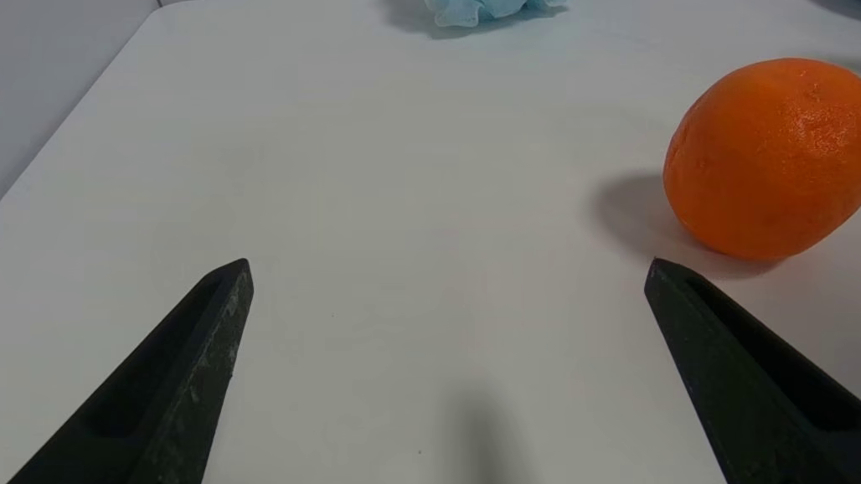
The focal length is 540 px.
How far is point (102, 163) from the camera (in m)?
0.34
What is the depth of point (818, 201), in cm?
18.9
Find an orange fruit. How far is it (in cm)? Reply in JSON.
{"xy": [775, 157], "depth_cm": 18.8}
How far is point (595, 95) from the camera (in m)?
0.34
